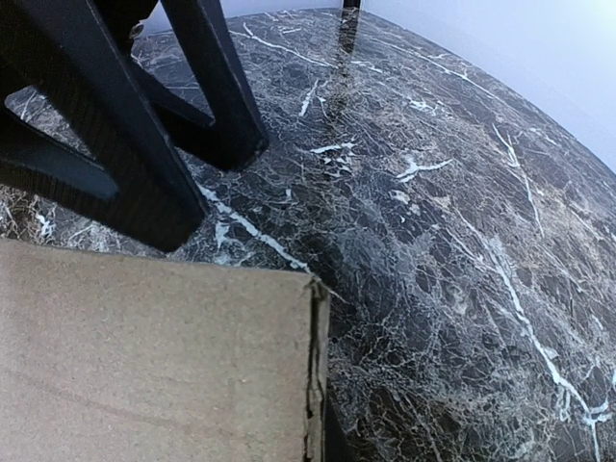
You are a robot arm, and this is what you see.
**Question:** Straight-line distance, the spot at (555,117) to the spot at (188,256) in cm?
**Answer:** approx 53.9 centimeters

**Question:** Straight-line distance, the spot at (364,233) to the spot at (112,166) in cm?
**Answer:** approx 18.0 centimeters

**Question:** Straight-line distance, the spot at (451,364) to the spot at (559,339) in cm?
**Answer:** approx 9.3 centimeters

